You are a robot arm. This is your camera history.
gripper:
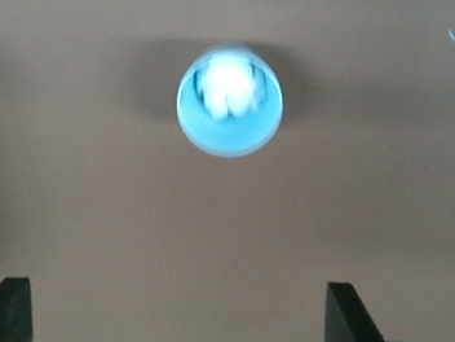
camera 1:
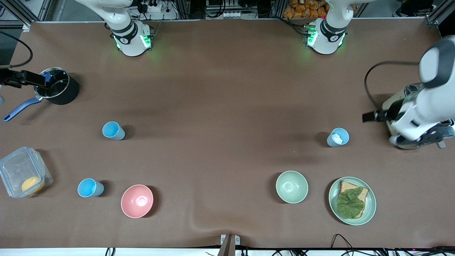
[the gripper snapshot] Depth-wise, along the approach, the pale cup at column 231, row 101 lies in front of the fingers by 254 mm.
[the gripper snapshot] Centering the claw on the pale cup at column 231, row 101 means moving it 27 mm right and 55 mm up.
